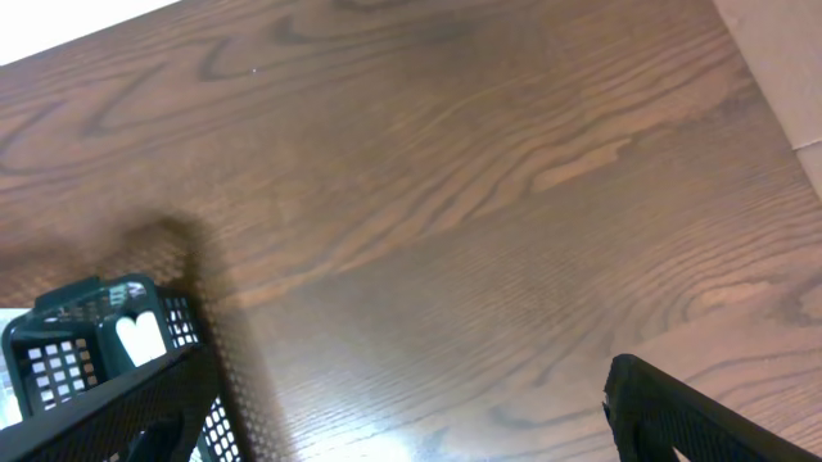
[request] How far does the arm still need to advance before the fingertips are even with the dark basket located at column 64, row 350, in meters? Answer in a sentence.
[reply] Along the tool axis, the dark basket sits beyond the tool tip by 0.222 m.
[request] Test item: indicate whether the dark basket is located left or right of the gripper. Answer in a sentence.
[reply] The side of the gripper that the dark basket is on is the left.
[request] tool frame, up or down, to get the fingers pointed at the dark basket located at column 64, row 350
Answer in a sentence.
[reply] To aim directly at the dark basket located at column 64, row 350, the end effector must shift, in its own frame, down.
